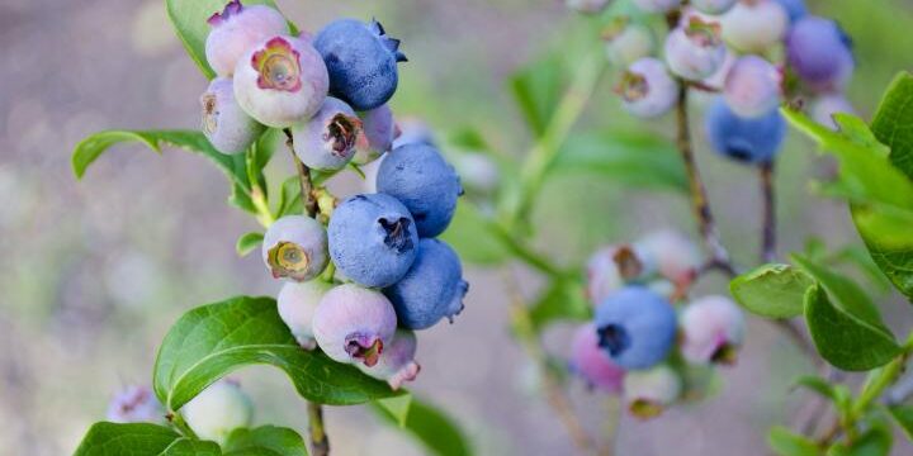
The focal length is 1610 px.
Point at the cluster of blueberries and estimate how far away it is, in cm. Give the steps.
Position in the image: (652, 323)
Endpoints: (639, 417), (665, 231)
Size in pixels = √((665 - 639)² + (417 - 231)²) = 188 px
Actual size ≈ 3.2 cm
Distance = focal length × actual size / size in pixels = 1610 × 3.2 / 188 = 27.4 cm
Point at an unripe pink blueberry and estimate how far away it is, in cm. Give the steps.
Position in the image: (280, 81)
Endpoints: (235, 89), (327, 74)
Size in pixels = √((327 - 235)² + (89 - 74)²) = 93 px
Actual size ≈ 1.2 cm
Distance = focal length × actual size / size in pixels = 1610 × 1.2 / 93 = 20.8 cm
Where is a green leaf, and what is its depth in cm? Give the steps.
Position in the image: (250, 345)
Endpoints: (164, 342), (400, 393)
Size in pixels = √((400 - 164)² + (393 - 342)²) = 241 px
Actual size ≈ 3.3 cm
Distance = focal length × actual size / size in pixels = 1610 × 3.3 / 241 = 22.0 cm
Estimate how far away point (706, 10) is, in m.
0.25
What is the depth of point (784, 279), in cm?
21.6
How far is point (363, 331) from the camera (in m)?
0.21
